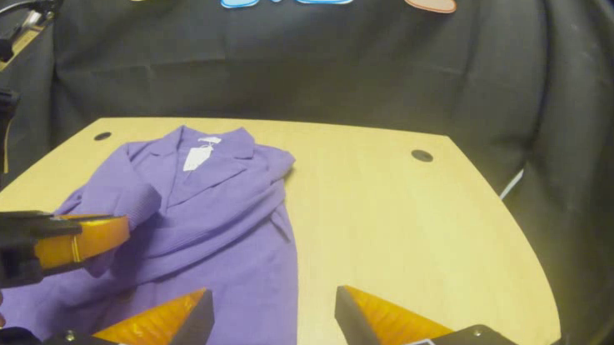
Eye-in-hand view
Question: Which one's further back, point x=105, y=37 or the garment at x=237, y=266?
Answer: point x=105, y=37

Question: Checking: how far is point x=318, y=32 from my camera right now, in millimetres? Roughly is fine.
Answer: around 568 mm

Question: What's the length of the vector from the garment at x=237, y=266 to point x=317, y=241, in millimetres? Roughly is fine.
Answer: around 113 mm

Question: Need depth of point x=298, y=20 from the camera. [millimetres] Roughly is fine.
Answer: around 553 mm

